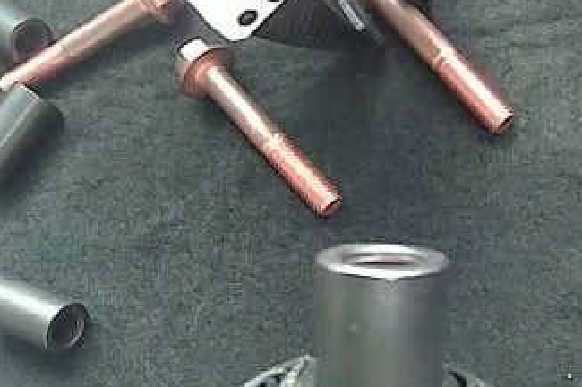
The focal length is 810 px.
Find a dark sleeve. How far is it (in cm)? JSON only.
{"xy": [380, 373], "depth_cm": 11.5}
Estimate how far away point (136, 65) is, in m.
0.30
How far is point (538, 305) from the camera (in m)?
0.24
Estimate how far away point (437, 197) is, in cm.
25.5
